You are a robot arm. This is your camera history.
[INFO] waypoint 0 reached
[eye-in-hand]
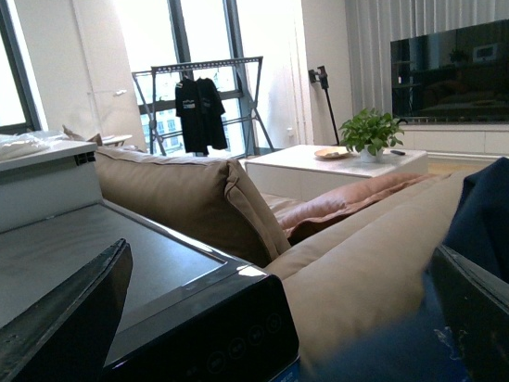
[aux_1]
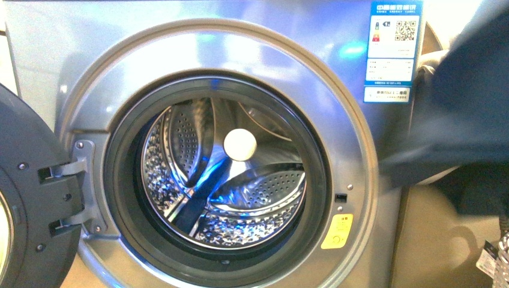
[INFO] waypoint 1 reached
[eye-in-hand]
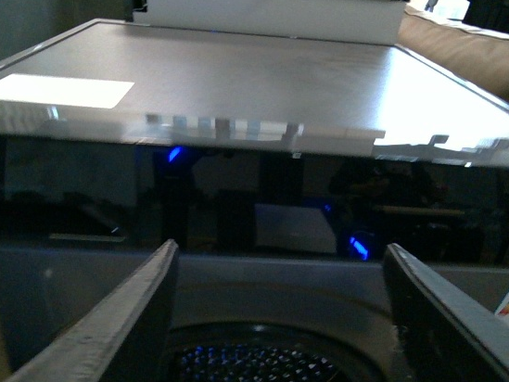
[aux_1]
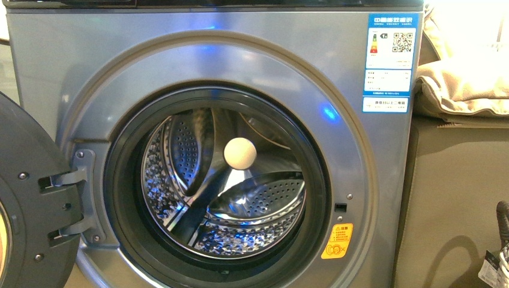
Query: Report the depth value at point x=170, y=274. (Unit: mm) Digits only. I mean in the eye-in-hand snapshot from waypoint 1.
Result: 87
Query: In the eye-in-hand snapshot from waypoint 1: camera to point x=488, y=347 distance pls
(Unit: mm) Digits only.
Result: 66
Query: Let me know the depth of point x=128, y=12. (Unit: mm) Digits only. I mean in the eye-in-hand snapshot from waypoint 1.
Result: 686
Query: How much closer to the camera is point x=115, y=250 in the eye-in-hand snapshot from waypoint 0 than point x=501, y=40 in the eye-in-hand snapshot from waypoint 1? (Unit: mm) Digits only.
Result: 648
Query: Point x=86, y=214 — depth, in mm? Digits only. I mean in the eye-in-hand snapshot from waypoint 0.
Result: 653
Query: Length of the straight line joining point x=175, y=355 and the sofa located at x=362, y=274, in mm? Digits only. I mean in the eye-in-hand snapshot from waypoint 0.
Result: 382
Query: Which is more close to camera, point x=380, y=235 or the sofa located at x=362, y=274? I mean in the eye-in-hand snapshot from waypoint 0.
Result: sofa located at x=362, y=274
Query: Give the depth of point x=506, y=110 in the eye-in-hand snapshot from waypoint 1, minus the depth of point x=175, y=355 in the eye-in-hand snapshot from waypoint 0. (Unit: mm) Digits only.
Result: 141
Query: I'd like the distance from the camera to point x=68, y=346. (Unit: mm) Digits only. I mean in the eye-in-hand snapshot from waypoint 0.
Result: 71
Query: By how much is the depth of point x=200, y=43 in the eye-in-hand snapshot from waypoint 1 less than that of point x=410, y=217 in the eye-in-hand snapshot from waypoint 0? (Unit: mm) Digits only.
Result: 150
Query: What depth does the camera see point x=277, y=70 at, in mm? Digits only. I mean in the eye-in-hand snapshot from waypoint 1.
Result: 484
